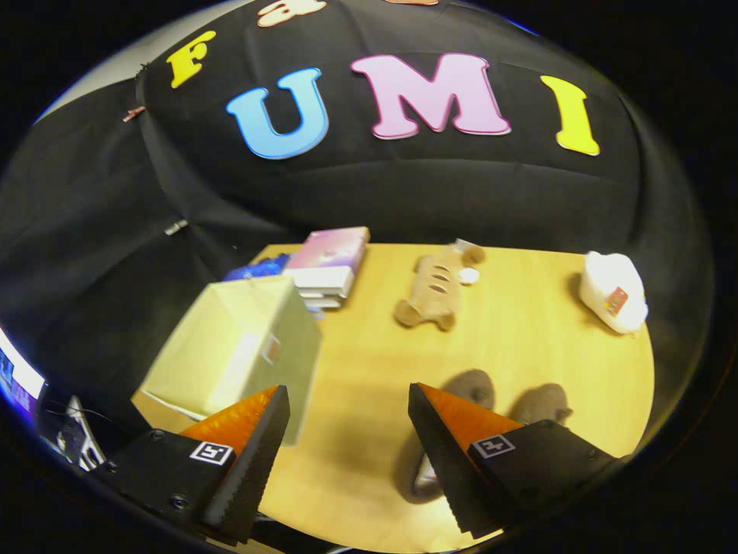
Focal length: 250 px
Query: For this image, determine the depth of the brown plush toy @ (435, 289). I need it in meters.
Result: About 0.454 m.
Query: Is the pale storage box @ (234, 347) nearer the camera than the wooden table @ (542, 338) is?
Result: No.
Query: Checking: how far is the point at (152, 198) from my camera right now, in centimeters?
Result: About 74.7 cm.
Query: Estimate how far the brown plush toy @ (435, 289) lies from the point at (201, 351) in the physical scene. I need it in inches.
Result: About 18.1 in.
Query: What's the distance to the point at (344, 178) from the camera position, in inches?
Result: About 27.3 in.
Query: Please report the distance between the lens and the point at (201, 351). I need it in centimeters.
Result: About 37.7 cm.
